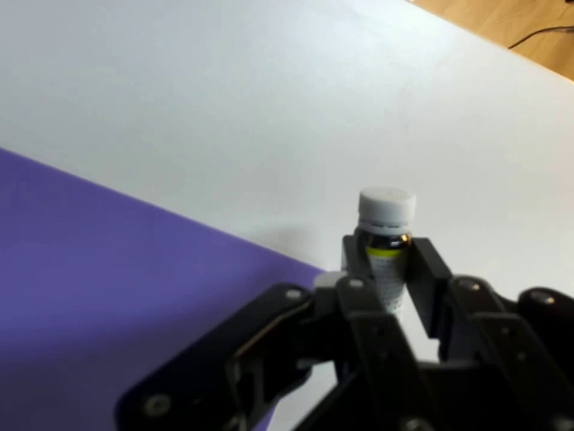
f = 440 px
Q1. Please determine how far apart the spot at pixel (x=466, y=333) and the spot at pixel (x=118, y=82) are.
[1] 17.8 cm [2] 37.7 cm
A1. 1

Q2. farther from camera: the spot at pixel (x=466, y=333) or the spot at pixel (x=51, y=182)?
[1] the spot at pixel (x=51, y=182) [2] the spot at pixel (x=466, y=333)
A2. 1

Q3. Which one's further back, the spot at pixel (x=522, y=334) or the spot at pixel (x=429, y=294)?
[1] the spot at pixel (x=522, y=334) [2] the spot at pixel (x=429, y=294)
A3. 2

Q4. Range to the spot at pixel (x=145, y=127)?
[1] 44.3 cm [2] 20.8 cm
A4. 2

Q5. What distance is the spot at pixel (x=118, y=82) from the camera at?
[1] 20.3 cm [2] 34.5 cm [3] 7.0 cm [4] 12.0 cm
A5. 1

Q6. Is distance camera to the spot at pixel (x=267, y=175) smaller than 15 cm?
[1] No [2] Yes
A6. 1

